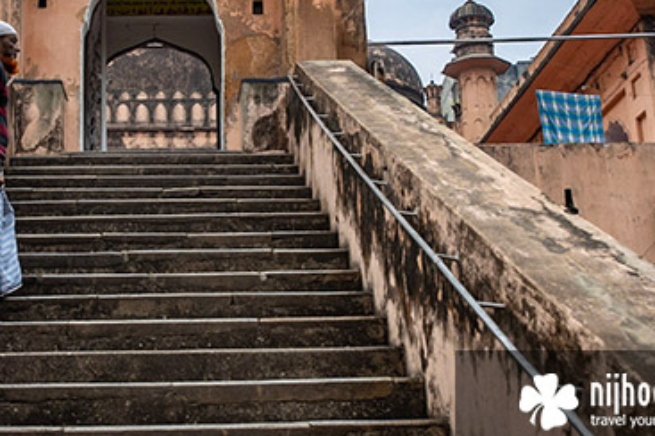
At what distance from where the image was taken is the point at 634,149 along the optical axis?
28.2 ft

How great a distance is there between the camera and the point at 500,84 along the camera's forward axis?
32.0 metres

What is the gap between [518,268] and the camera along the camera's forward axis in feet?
11.5

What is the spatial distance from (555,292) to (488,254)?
1.54ft

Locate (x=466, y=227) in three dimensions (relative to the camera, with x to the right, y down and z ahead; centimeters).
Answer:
(56, 4, 398)

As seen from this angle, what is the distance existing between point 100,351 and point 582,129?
8919 millimetres

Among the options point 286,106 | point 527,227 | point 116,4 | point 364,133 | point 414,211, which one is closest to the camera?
point 527,227

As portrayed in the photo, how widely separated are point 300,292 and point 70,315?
129 centimetres

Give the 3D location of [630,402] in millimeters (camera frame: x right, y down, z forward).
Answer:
(849, 518, 2865)

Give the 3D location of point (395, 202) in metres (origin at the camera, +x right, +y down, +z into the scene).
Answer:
(0.34, -0.08, 4.92)

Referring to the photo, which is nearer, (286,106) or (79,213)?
(79,213)

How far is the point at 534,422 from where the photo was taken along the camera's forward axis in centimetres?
338

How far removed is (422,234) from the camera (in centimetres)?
455

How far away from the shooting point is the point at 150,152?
7.88 m

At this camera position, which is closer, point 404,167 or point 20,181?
point 404,167

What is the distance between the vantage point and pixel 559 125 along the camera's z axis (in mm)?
11895

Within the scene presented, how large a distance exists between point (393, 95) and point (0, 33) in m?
2.75

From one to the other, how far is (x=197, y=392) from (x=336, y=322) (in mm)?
986

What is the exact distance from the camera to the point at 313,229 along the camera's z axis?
20.6 ft

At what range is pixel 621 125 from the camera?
17.5 metres

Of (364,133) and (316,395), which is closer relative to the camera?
(316,395)

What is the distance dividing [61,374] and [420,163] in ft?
6.64

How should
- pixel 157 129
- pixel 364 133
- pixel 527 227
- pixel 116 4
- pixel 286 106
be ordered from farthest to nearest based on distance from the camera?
pixel 157 129 → pixel 116 4 → pixel 286 106 → pixel 364 133 → pixel 527 227
